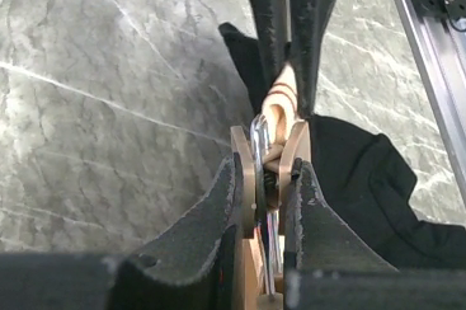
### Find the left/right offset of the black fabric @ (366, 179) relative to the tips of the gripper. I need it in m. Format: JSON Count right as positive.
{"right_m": 0.054}

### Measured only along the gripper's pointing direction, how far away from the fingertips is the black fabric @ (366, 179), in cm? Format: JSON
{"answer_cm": 10.7}

